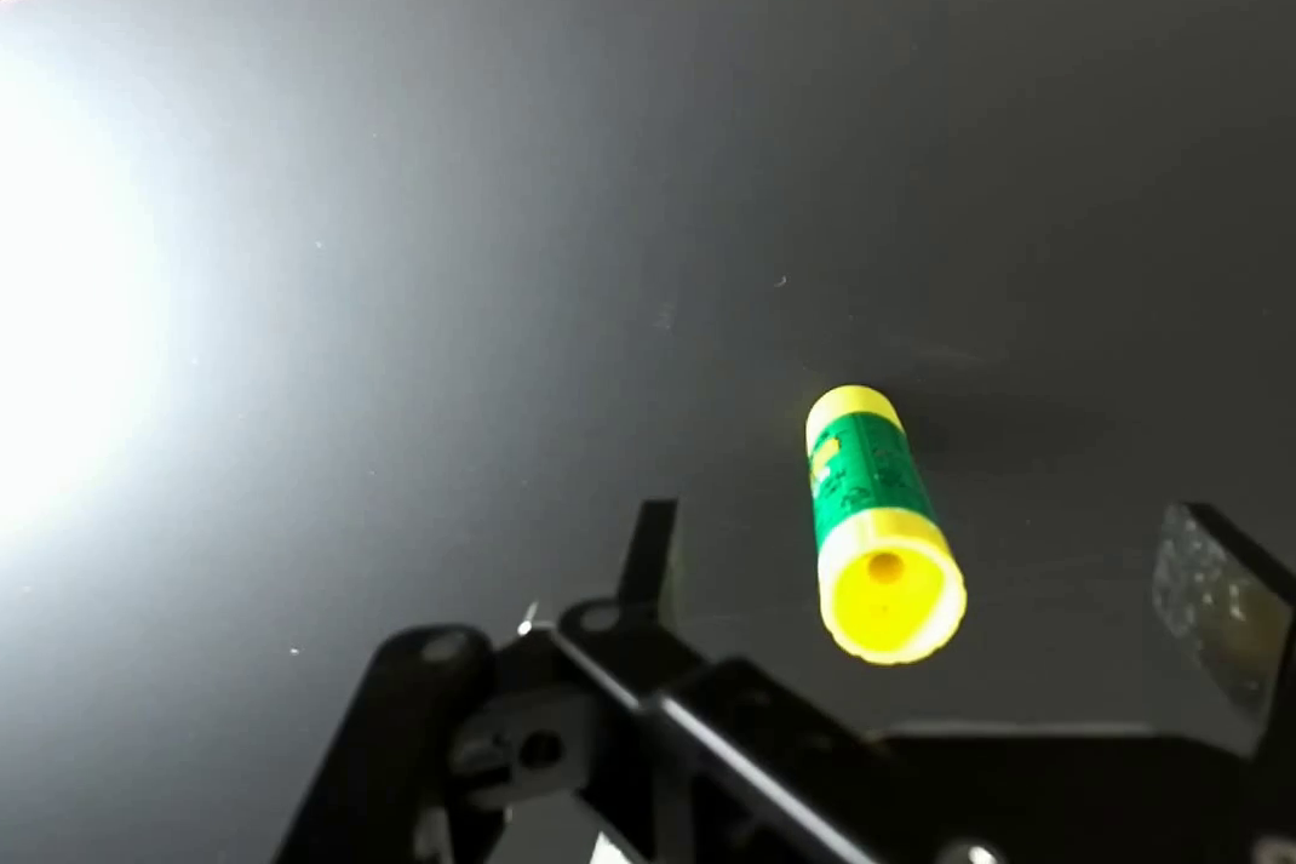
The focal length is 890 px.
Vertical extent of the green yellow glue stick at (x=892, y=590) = 10.7 centimetres
